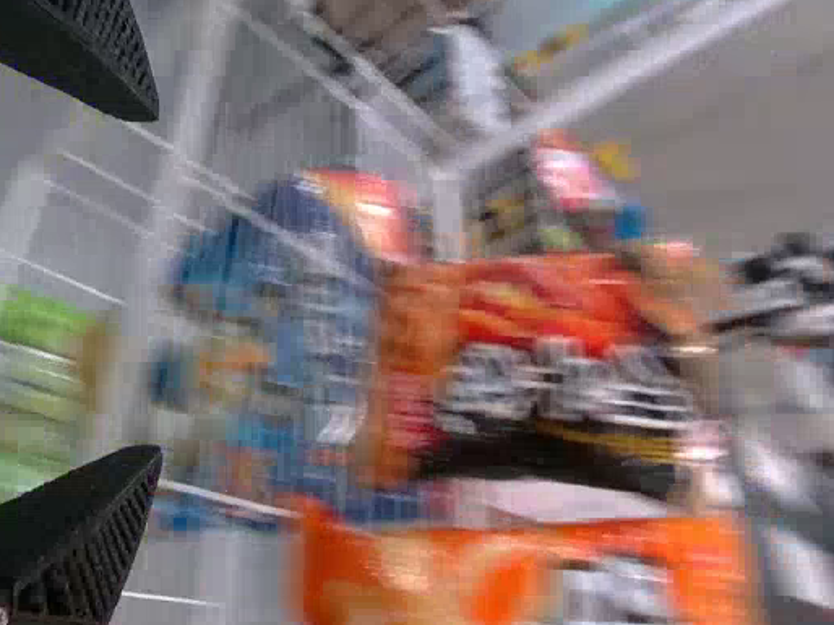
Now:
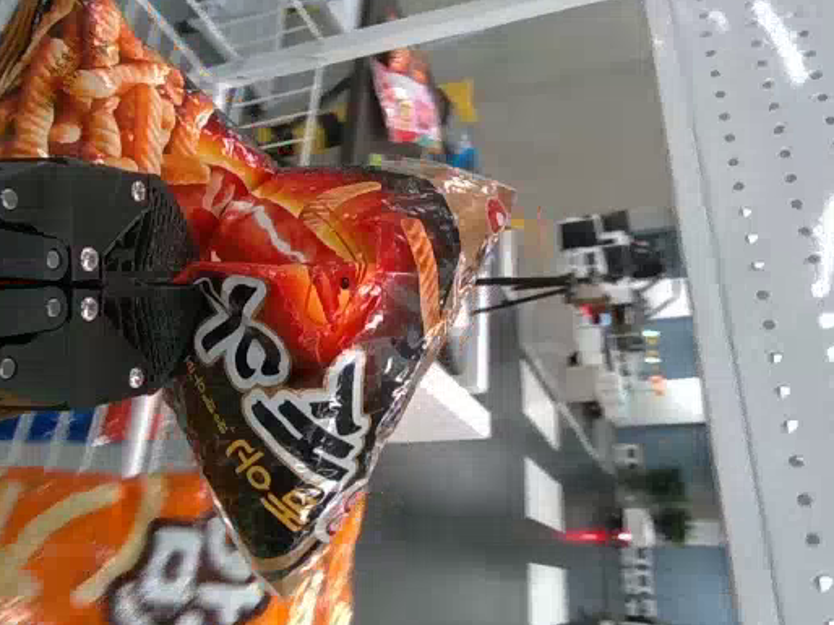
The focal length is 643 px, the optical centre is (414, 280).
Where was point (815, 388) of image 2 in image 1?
out of view
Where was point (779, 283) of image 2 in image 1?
out of view
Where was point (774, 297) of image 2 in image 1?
out of view
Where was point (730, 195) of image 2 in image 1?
out of view
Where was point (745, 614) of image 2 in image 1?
out of view
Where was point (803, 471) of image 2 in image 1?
out of view
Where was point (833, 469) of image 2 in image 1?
out of view
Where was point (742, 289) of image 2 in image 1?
out of view
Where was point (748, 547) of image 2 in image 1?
out of view
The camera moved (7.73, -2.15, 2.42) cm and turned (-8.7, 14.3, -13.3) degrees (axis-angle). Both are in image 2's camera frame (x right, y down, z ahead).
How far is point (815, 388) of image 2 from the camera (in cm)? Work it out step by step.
Same point in image 1: out of view, so can't triangulate
Depth: about 28.2 cm
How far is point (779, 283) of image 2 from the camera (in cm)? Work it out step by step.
Same point in image 1: out of view, so can't triangulate
Depth: about 30.7 cm
